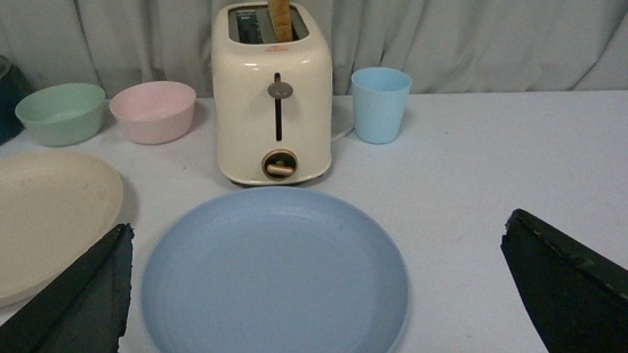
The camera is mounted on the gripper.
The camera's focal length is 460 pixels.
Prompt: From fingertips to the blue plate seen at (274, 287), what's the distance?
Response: My estimate: 12.5 inches.

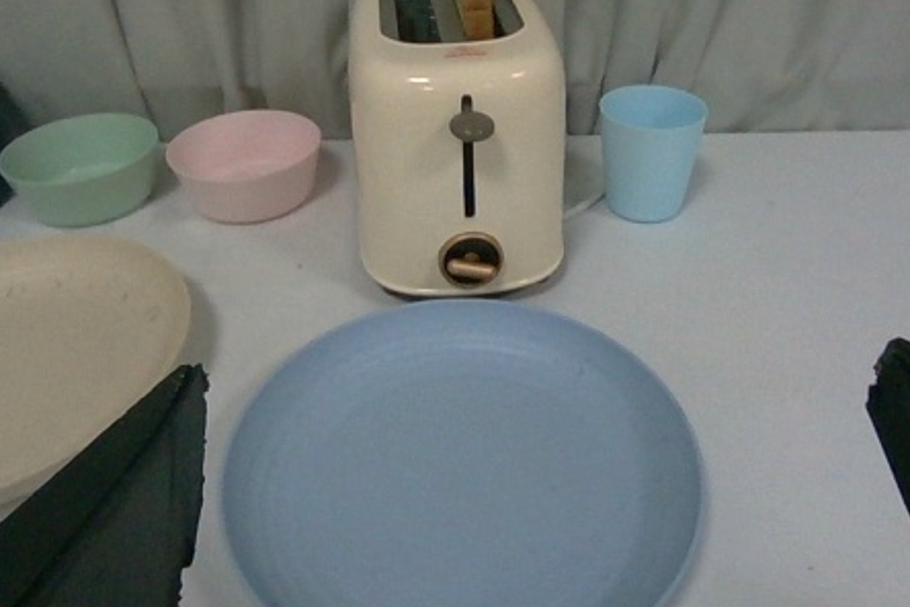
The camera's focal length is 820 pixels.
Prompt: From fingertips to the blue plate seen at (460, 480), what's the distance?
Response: My estimate: 12.5 inches.

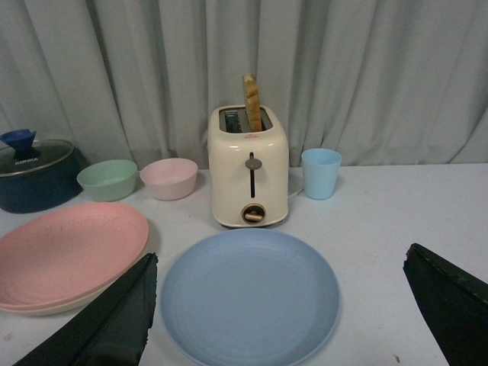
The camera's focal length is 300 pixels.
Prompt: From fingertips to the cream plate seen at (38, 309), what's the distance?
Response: My estimate: 14.9 inches.

